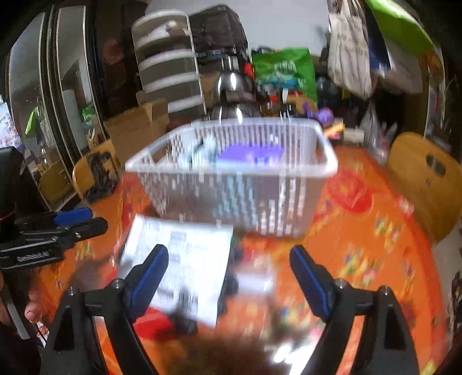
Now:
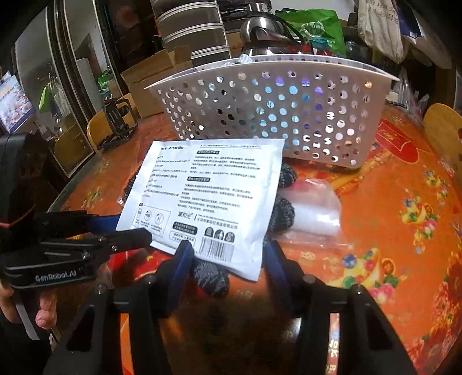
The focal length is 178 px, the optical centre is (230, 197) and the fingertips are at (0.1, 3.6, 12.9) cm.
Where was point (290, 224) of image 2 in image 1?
[235, 291]
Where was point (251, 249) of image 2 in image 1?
[209, 308]
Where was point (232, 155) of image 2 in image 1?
[196, 240]
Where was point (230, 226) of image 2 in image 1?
[194, 293]
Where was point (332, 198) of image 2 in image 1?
[272, 267]
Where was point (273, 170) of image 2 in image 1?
[225, 254]
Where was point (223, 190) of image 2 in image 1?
[189, 268]
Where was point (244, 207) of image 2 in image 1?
[203, 281]
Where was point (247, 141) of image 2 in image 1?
[207, 228]
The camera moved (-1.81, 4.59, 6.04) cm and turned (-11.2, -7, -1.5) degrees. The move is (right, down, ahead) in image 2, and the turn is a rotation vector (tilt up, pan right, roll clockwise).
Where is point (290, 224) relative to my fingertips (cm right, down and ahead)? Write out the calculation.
Match in image 1: (235, 291)
Lens distortion: significant, but it mostly cancels in the depth
With the camera's turn undone = (235, 291) rotated by (11.2, 7, 1.5) degrees = (254, 251)
Shift in x = 254 - 290 = -36 px
Pixels from centre = 254 - 230 = 24 px
Depth = (focal length * move right - pixels from centre * move ahead) / shift = (178 * (-1.81) - 24 * 6.04) / (-36) = (-322.18 - 144.96) / (-36) = -467.14 / (-36) = 13.0 cm
Right of the camera: about 4.6 cm
Down from the camera: about 2.1 cm
From the fingertips = (right, down, depth) - fingertips = (4.6, 2.1, 13.0) - (0.1, 3.6, 12.9) = (4.5, -1.5, 0.1) cm
If I closed now, would that point be between the fingertips? maybe
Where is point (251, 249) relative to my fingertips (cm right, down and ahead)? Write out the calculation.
Match in image 1: (209, 308)
Lens distortion: too large to triangulate
Depth by eye: about 12.0 cm
Right of the camera = (x - centre x) * depth / focal length = (251 - 230) * 12.0 / 178 = 1.4 cm
Down from the camera = (y - centre y) * depth / focal length = (249 - 197) * 12.0 / 178 = 3.5 cm
From the fingertips = (right, down, depth) - fingertips = (1.4, 3.5, 12.0) - (0.1, 3.6, 12.9) = (1.3, -0.1, -0.9) cm
If I closed now, would that point be between the fingertips? yes
